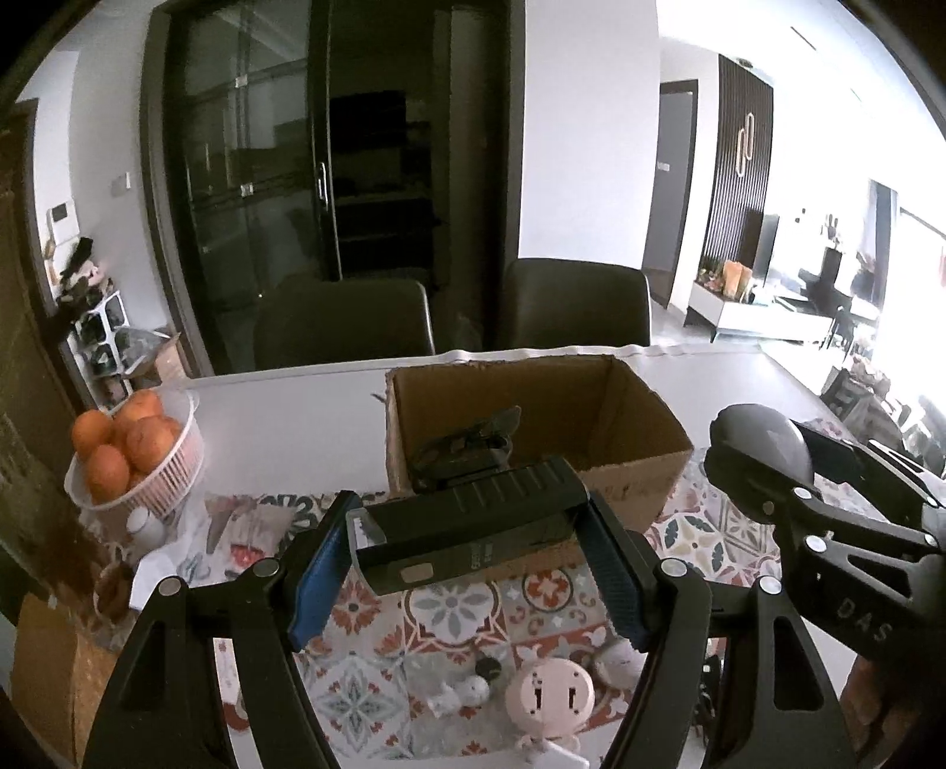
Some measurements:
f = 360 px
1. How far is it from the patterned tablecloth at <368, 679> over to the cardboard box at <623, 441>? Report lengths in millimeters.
331 mm.
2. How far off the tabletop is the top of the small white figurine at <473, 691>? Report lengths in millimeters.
22 mm.
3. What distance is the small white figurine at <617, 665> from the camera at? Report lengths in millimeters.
218 mm.
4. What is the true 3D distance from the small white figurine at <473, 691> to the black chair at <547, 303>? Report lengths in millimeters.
758 mm.
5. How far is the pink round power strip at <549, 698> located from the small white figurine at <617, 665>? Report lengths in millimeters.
64 mm.
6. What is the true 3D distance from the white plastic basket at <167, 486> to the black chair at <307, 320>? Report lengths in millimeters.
406 mm.
